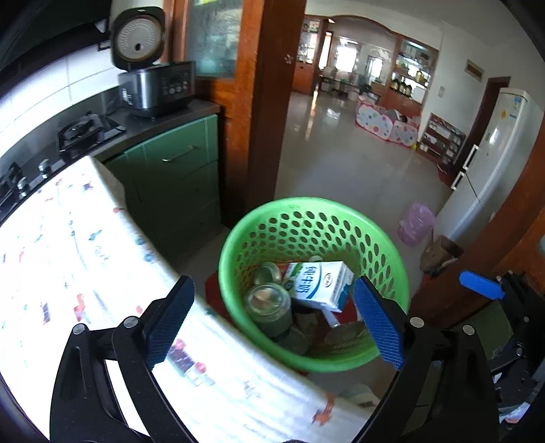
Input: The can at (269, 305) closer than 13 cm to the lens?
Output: No.
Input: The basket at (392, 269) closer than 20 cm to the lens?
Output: No.
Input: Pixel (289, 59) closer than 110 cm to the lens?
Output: Yes.
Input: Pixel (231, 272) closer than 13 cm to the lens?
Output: No.
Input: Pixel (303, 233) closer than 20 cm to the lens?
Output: No.
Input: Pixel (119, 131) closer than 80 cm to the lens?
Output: Yes.
